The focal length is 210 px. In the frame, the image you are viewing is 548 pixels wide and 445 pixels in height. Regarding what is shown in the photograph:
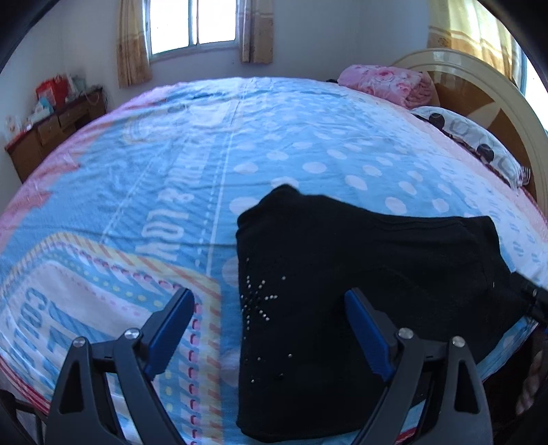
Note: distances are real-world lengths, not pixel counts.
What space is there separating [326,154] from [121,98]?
2.49 metres

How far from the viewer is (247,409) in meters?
0.08

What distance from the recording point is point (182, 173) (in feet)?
0.81

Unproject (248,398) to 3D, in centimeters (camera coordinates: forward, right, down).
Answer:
(8.6, -1.1, 8.7)

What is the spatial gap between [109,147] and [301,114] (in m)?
0.45

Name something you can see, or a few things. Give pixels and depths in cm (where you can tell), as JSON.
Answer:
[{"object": "window", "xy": [195, 24]}, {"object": "spotted pillow", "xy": [472, 137]}, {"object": "black pants", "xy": [359, 274], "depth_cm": 11.6}, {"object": "wooden cabinet", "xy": [51, 126]}, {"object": "headboard", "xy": [496, 89]}, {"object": "pink folded blanket", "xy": [387, 82], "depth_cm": 78.2}]

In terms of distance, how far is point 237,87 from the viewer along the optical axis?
71.5 cm

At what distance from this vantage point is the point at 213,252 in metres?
0.17

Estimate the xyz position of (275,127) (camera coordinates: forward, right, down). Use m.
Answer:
(0.360, 0.015, -0.201)

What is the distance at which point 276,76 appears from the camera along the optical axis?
1.70 m

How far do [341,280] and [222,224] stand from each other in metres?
0.12

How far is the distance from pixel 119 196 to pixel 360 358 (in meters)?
0.29

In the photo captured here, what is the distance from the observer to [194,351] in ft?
0.38

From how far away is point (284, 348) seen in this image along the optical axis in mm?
96

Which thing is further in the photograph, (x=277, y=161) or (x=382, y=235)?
(x=277, y=161)

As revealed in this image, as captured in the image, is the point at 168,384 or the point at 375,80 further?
the point at 375,80

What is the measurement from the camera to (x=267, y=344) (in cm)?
9.9
